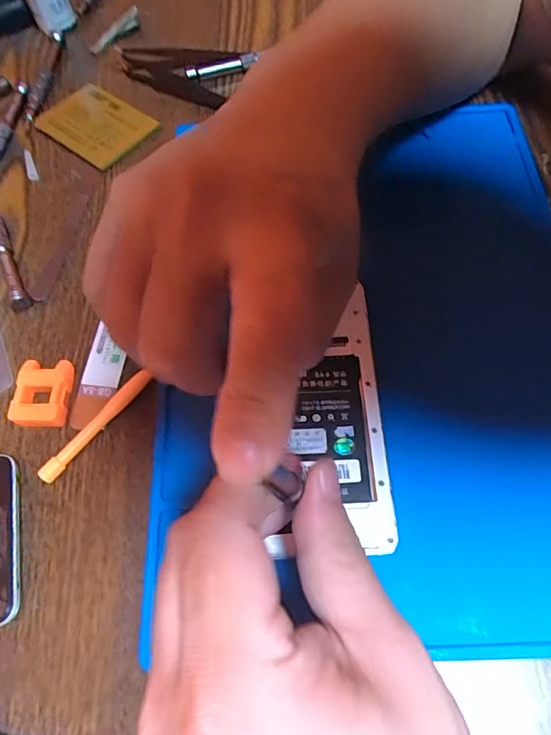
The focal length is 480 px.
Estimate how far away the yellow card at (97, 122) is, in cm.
33.6
